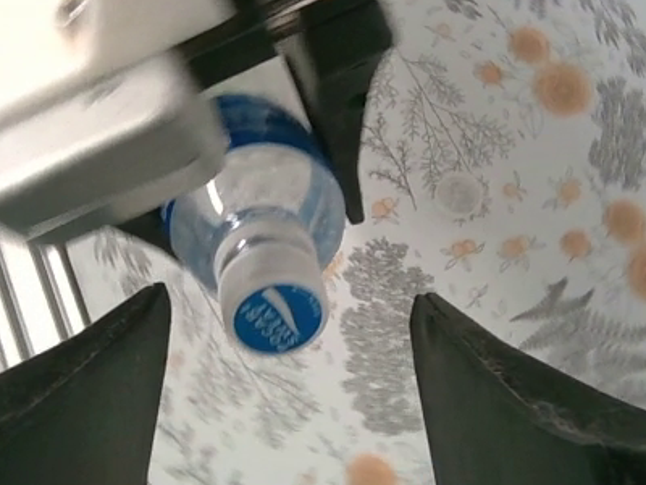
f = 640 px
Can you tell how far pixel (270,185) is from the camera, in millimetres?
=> about 198mm
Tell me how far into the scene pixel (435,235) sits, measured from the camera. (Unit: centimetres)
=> about 45.0cm
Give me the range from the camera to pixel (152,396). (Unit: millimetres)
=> about 133mm
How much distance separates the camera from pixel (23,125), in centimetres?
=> about 9.4cm
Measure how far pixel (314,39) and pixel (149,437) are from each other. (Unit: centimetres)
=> about 9.6cm
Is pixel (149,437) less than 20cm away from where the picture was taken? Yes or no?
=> yes
